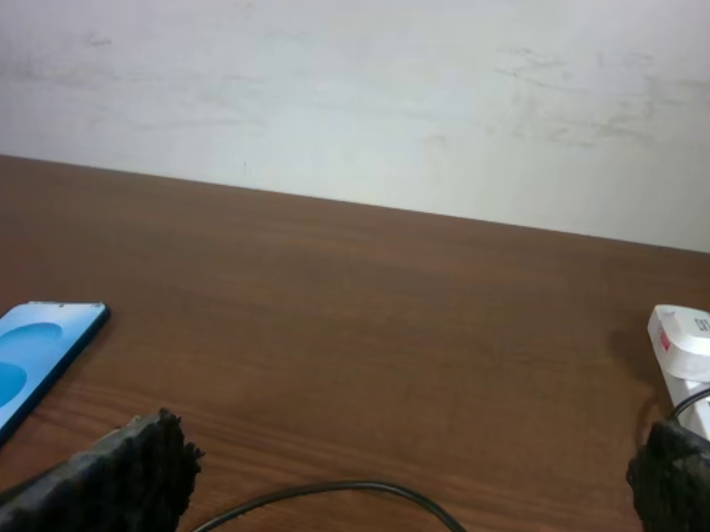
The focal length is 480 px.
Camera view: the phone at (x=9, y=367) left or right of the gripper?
Left.
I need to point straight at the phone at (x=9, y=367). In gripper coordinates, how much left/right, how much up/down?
Left: 11.1 in, down: 5.1 in.
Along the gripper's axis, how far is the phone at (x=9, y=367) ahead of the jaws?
7.7 in.
